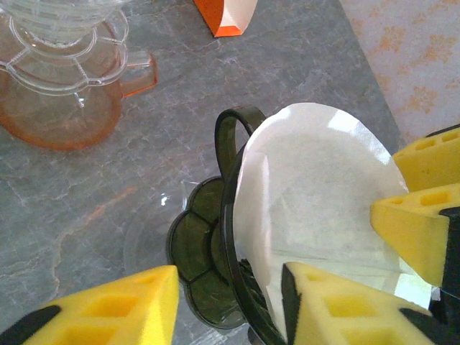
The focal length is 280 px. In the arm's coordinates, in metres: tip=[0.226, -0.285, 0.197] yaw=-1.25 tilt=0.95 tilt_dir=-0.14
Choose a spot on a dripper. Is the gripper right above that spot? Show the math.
Dripper: pixel (198, 251)
Going straight down, the gripper lands at: (229, 277)
Error right in the image ~ 0.021 m (measured parallel to the ground, though from here the point appears left of the landing spot)
Error up in the image ~ 0.015 m
Image right, in the arm's axes = (cos(yaw), sin(yaw)) = (cos(-1.25), sin(-1.25)) = (0.315, -0.949)
Image up, in the arm's axes = (-sin(yaw), cos(yaw)) = (0.949, 0.315)
Move = error right * image right + error up * image up = 0.021 * (0.315, -0.949) + 0.015 * (0.949, 0.315) = (0.021, -0.015) m
New position = tip + move = (0.226, -0.285) + (0.021, -0.015) = (0.247, -0.300) m
Length of the move = sqrt(0.021**2 + (-0.015)**2) = 0.026 m
Lined up (within 0.02 m)? 0.026 >= 0.02, so no
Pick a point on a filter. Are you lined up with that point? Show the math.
Filter: pixel (316, 187)
Going straight down, the gripper lands at: (229, 277)
Error right in the image ~ 0.060 m
Error up in the image ~ 0.044 m
Image right, in the arm's axes = (cos(yaw), sin(yaw)) = (cos(-1.25), sin(-1.25)) = (0.315, -0.949)
Image up, in the arm's axes = (-sin(yaw), cos(yaw)) = (0.949, 0.315)
Move = error right * image right + error up * image up = 0.060 * (0.315, -0.949) + 0.044 * (0.949, 0.315) = (0.061, -0.043) m
New position = tip + move = (0.226, -0.285) + (0.061, -0.043) = (0.287, -0.328) m
Length of the move = sqrt(0.061**2 + (-0.043)**2) = 0.075 m
Lined up (within 0.02 m)? 0.075 >= 0.02, so no
